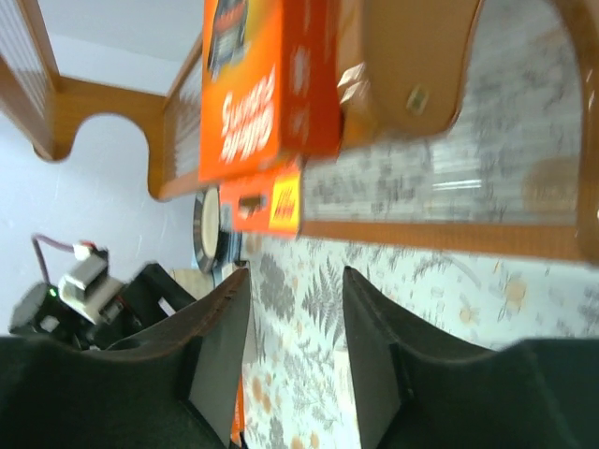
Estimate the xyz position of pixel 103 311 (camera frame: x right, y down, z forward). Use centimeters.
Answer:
(-22.8, 9.6, 42.3)

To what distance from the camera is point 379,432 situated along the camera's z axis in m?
0.086

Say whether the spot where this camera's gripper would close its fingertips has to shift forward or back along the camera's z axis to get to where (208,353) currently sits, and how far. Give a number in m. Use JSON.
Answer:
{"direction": "back", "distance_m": 0.065}

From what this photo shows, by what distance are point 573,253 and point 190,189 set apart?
0.302 metres

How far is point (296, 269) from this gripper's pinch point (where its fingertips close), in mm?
342

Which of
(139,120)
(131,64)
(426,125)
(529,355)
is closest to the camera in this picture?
(529,355)

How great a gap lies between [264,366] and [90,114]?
43.4 centimetres

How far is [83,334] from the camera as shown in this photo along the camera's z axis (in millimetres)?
440

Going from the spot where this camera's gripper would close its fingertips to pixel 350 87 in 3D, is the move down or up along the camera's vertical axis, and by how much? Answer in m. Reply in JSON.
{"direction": "up", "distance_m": 0.058}

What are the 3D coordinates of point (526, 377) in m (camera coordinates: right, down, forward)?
(0.022, 0.015, 0.036)

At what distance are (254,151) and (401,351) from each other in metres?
0.089

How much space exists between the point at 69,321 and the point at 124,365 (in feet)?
1.579

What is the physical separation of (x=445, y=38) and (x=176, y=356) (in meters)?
0.110

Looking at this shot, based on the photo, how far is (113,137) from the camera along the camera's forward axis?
2.838 feet

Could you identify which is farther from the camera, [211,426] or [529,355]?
[211,426]

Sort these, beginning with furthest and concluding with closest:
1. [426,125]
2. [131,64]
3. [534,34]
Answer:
[131,64], [534,34], [426,125]

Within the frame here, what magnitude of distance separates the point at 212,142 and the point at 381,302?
11.9 centimetres

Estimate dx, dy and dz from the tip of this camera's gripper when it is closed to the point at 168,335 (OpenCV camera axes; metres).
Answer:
(-0.027, 0.004, -0.069)

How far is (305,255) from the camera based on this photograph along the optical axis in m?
0.468

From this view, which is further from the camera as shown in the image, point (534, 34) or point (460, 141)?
point (460, 141)

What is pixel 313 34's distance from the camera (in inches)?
4.58

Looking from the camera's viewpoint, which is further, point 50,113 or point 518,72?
point 50,113

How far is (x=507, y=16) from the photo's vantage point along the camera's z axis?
9.44 inches

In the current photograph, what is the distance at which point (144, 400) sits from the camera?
5.3cm

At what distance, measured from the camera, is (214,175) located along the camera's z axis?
7.01 inches

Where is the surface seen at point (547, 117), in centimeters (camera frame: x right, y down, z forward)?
(14.8, -6.6, 21.7)

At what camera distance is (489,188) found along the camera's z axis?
24.9cm
